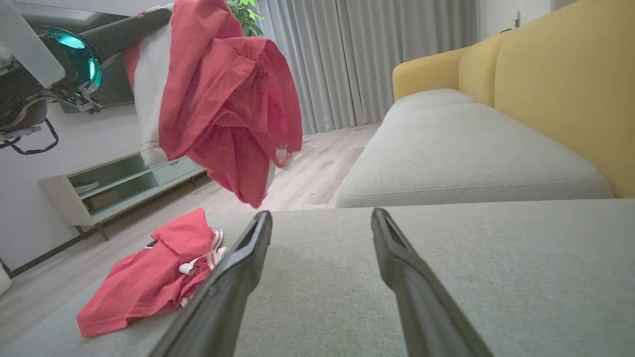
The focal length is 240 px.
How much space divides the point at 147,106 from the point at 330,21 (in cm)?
374.8

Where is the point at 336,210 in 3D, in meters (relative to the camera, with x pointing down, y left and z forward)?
(0.022, -0.034, 0.452)

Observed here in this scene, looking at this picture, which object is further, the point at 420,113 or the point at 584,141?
the point at 420,113

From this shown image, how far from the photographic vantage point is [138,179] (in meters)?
2.01

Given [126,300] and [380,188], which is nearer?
[126,300]

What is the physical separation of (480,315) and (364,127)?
3.31 m

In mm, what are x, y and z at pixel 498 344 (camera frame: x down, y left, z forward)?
(105, -130, 170)

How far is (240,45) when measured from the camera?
0.22 meters

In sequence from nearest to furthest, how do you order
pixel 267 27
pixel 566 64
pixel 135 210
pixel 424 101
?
pixel 566 64 < pixel 424 101 < pixel 135 210 < pixel 267 27

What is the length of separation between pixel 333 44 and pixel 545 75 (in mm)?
3132

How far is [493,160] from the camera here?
0.53 m

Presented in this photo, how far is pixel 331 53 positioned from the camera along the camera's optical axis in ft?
10.96

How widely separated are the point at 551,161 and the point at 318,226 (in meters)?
0.50

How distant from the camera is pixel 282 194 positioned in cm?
169.7

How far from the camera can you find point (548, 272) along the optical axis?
8.36 inches

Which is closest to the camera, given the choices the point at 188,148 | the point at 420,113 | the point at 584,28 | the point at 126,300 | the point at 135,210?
the point at 188,148

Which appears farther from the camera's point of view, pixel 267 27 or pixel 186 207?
pixel 267 27

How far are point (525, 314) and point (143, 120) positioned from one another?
34.2 centimetres

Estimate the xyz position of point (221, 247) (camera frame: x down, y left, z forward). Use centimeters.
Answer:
(8.0, 15.9, 40.3)

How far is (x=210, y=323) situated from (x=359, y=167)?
2.277ft

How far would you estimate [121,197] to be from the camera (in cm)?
193.9

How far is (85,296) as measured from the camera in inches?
15.45

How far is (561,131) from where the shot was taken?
2.068 feet
